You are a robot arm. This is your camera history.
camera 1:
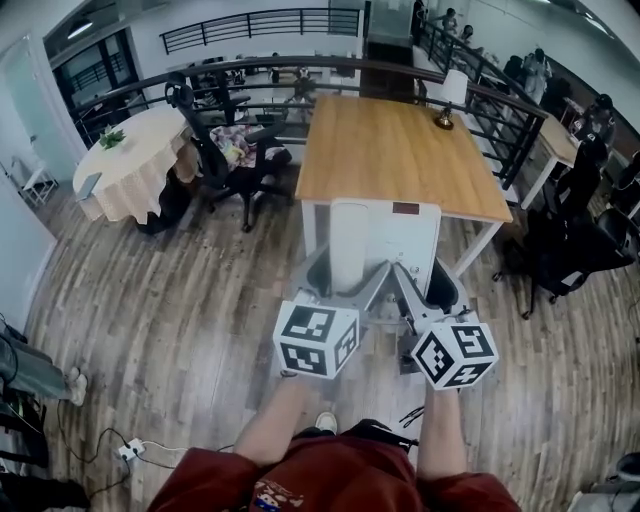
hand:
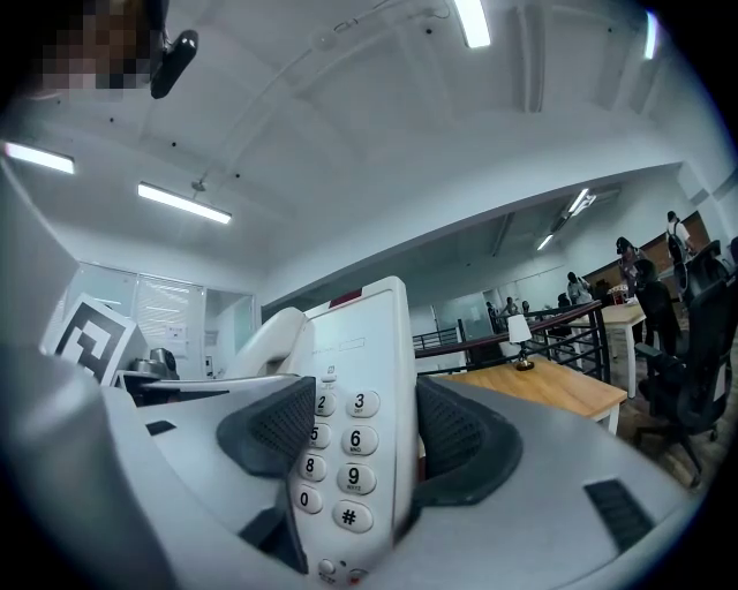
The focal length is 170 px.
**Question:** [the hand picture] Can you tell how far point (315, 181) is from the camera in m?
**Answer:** 2.51

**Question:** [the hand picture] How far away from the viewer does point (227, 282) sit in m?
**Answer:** 2.70

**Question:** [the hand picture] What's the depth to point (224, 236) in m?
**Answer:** 2.87

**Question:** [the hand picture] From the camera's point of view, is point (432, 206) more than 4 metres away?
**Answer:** no

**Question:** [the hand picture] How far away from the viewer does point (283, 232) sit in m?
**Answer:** 3.25

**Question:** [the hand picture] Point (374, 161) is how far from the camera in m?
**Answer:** 2.23

